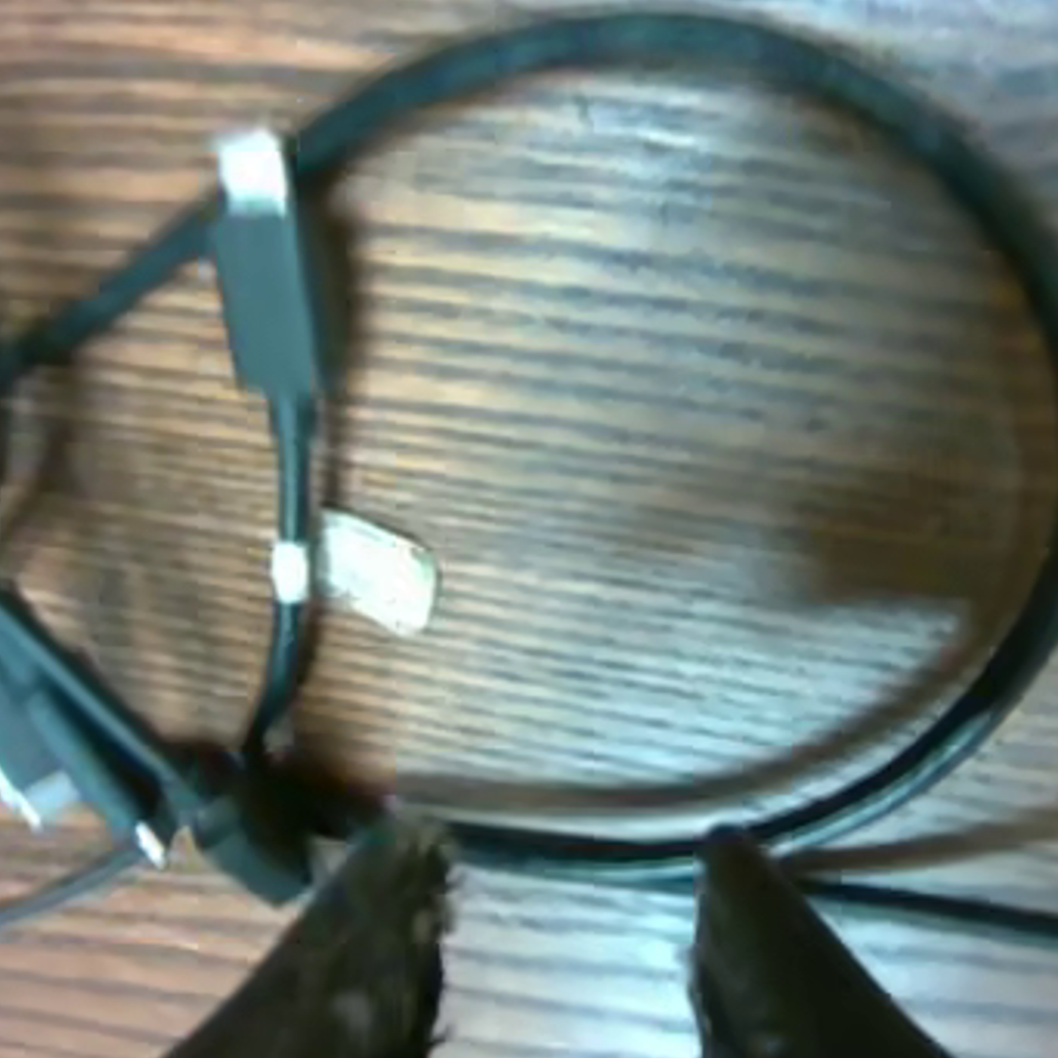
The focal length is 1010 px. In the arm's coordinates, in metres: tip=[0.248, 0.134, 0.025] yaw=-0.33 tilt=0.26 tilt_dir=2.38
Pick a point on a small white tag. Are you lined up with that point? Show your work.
Small white tag: at (378, 567)
Spot straight below the gripper: (651, 691)
Gap right in the picture ≈ -0.037 m
Gap up in the picture ≈ 0.013 m
Picture right, in the arm's axes = (cos(yaw), sin(yaw)) = (cos(-0.33), sin(-0.33)) = (0.946, -0.324)
Picture up, in the arm's axes = (-sin(yaw), cos(yaw)) = (0.324, 0.946)
Move = gap right · picture right + gap up · picture up = -0.037 · (0.946, -0.324) + 0.013 · (0.324, 0.946) = (-0.031, 0.024) m
New position = tip + move = (0.248, 0.134) + (-0.031, 0.024) = (0.217, 0.158) m
Distance to move = √((-0.031)² + 0.024²) = 0.039 m
Lined up (within 0.02 m)? 0.039 ≥ 0.02, so no
